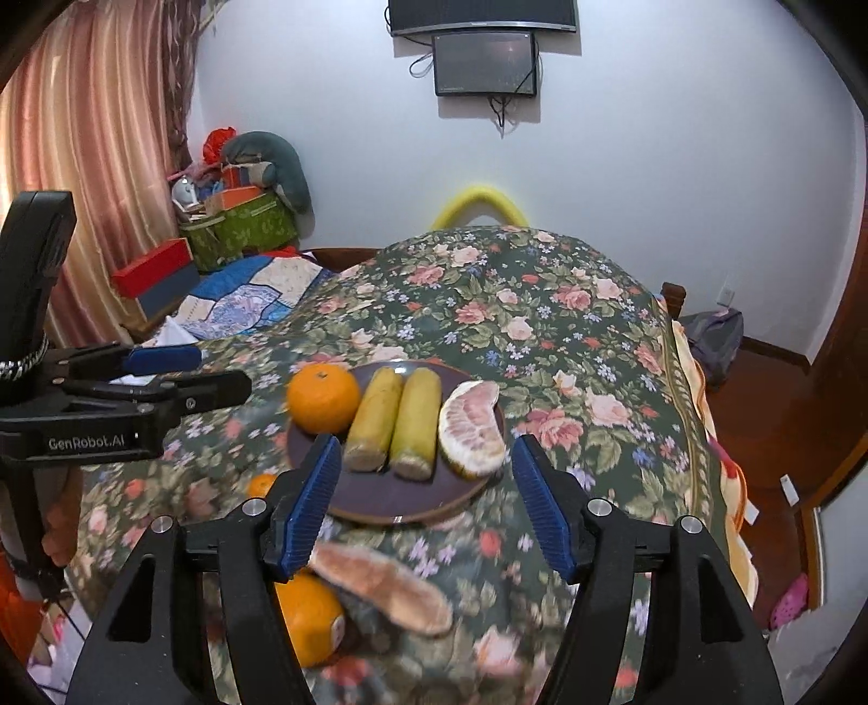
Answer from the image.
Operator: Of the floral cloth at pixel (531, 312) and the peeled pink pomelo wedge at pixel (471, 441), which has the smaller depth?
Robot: The peeled pink pomelo wedge
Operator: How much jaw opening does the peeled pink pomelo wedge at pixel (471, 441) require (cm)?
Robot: Approximately 4.8 centimeters
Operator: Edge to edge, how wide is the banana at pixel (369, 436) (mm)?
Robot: Approximately 33 millimeters
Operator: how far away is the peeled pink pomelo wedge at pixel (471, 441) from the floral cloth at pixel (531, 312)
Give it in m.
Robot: Approximately 0.273 meters
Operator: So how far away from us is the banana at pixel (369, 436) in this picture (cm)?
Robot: Approximately 25.3 centimeters
